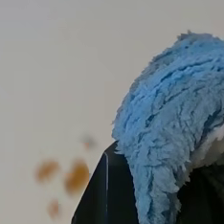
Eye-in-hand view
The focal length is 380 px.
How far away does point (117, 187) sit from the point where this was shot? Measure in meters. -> 0.096 m
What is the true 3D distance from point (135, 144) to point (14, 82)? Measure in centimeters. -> 32.6 cm
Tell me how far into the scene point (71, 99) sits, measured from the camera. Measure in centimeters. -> 34.7 cm
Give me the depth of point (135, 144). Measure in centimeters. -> 10.3 cm
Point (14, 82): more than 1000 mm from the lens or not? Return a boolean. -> false
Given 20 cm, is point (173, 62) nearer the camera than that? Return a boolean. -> true
